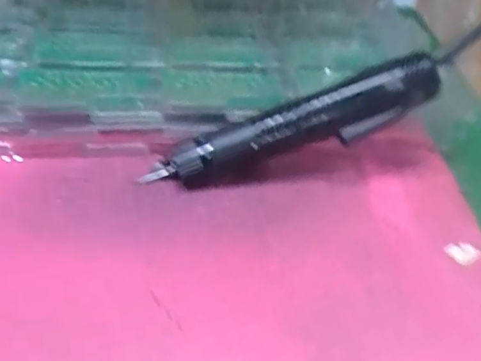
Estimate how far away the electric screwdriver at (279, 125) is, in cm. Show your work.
Edges: (138, 182), (437, 65)
True size parallel to the image plane ≈ 22.9 cm
Size in pixels = √((437 - 138)² + (182 - 65)²) = 321 px
Focal length ≈ 480 px
Distance = focal length · true size / size in pixels = 480 · 22.9 / 321 = 34.2 cm
